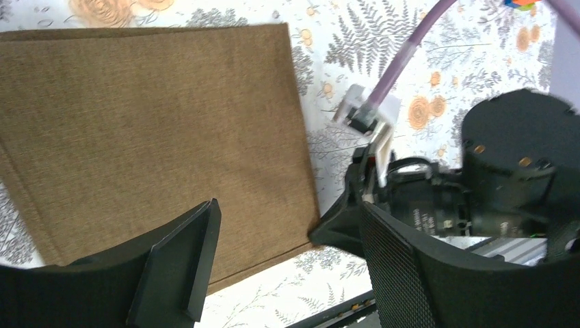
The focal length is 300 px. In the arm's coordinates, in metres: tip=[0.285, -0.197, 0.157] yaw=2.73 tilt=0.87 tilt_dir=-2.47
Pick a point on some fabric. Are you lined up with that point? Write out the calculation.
Fabric: at (152, 121)
Spot straight below the gripper: (212, 169)
Offset right in the image ~ -0.050 m
Offset up in the image ~ 0.044 m
Image right, in the arm's axes = (cos(yaw), sin(yaw)) = (cos(2.73), sin(2.73)) = (-0.916, 0.400)
Image up, in the arm's axes = (-sin(yaw), cos(yaw)) = (-0.400, -0.916)
Move = offset right * image right + offset up * image up = -0.050 * (-0.916, 0.400) + 0.044 * (-0.400, -0.916) = (0.028, -0.060) m
New position = tip + move = (0.285, -0.197) + (0.028, -0.060) = (0.313, -0.257) m
Distance to move = sqrt(0.028**2 + (-0.060)**2) = 0.066 m
Lined up (within 0.02 m)? 0.066 >= 0.02, so no
